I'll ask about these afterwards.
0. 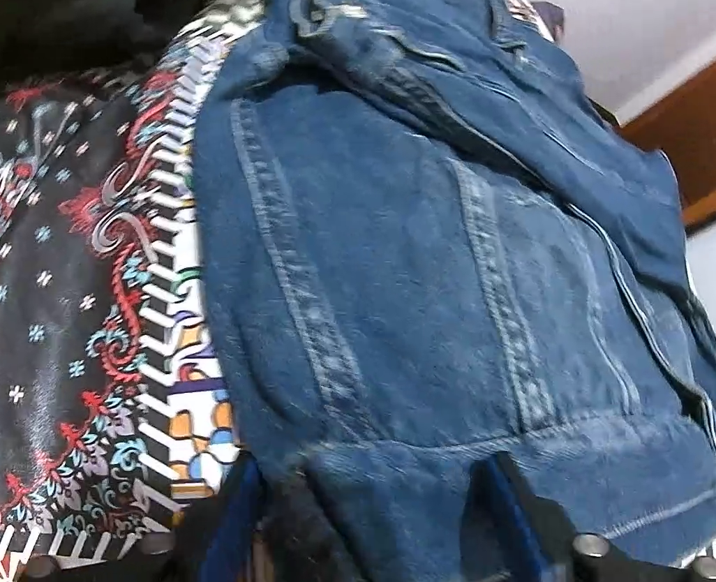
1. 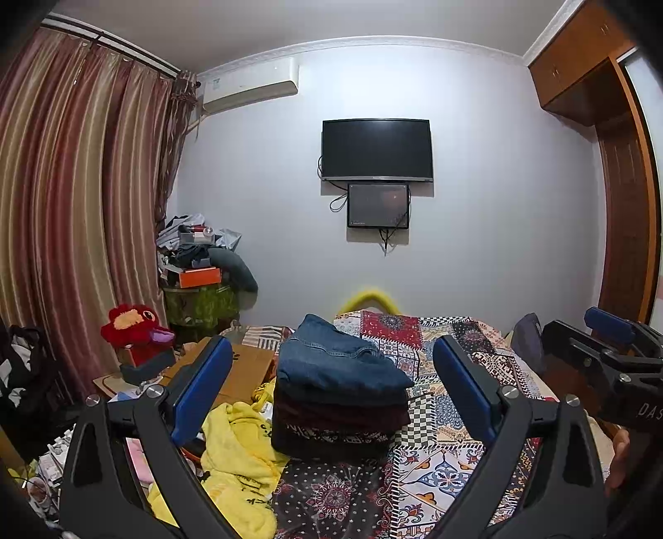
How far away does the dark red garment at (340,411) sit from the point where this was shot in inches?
15.8 inches

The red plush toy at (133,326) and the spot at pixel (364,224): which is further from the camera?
the spot at pixel (364,224)

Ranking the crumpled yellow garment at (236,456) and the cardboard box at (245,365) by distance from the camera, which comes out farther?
the cardboard box

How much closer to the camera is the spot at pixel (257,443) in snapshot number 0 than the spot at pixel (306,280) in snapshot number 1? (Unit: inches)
66.5 inches

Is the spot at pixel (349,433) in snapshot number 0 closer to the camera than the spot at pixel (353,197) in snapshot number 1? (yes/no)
yes

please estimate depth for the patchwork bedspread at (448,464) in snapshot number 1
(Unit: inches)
13.5 inches

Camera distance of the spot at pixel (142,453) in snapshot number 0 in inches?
4.7 inches

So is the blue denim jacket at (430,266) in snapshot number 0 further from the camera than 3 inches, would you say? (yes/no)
yes

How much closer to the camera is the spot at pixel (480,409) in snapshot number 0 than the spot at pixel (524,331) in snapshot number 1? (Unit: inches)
49.4 inches

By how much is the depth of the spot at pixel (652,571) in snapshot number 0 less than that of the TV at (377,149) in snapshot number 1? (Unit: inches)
57.3 inches

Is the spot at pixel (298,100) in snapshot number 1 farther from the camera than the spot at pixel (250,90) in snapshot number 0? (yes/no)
yes

